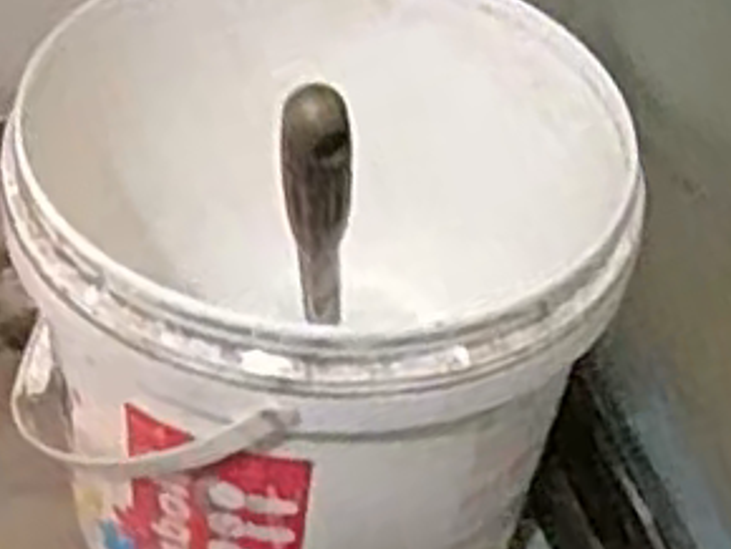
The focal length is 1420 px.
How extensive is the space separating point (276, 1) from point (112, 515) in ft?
0.984

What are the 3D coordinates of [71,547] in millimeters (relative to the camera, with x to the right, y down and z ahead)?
(-174, 162, 851)

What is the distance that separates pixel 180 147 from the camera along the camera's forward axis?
2.976 ft

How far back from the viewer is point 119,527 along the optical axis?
76.3 centimetres

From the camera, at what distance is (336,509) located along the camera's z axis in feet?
2.214

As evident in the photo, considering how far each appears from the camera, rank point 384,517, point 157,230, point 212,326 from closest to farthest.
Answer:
1. point 212,326
2. point 384,517
3. point 157,230

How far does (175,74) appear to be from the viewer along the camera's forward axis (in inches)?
33.72

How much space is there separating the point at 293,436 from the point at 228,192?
0.343 metres

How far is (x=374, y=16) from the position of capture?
0.823m

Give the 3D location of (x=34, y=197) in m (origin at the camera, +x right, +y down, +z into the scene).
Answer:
(-0.150, -0.035, 0.646)

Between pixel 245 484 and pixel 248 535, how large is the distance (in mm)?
40

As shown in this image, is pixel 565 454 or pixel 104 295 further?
pixel 565 454

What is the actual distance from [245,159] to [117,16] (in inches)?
5.65

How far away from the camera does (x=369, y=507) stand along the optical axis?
0.681 meters

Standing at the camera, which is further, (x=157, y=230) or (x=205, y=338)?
(x=157, y=230)

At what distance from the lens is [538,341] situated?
623 millimetres

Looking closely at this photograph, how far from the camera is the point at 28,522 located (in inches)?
34.44

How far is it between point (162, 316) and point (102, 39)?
0.290 meters

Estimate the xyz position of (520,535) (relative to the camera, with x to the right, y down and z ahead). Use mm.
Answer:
(90, 152, 833)

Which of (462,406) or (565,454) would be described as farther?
(565,454)

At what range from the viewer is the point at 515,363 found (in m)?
0.620

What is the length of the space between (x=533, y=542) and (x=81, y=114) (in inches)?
14.89

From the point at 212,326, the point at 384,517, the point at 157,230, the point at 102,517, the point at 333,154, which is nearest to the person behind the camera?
the point at 333,154
